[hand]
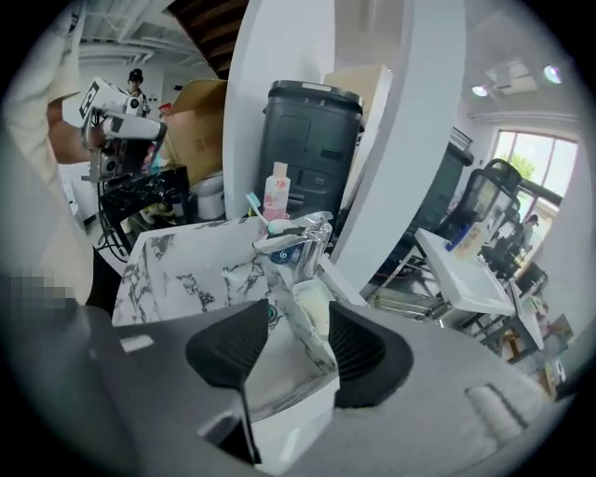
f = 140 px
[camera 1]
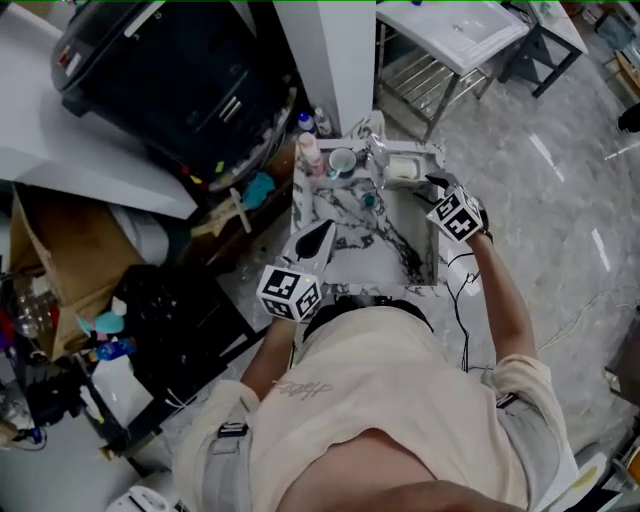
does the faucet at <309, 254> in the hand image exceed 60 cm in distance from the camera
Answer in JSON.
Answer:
{"value": false}
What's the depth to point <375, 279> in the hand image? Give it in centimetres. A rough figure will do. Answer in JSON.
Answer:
{"value_cm": 97}
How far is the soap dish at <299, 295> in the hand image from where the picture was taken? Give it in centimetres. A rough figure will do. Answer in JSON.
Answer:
{"value_cm": 26}
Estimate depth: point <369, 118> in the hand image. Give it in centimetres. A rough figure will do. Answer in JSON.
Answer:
{"value_cm": 118}
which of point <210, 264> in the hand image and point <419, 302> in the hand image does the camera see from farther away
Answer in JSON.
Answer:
{"value": "point <419, 302> in the hand image"}
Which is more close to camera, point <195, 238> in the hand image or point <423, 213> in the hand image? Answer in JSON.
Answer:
{"value": "point <195, 238> in the hand image"}
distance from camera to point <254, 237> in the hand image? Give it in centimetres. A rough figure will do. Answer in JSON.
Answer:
{"value_cm": 43}
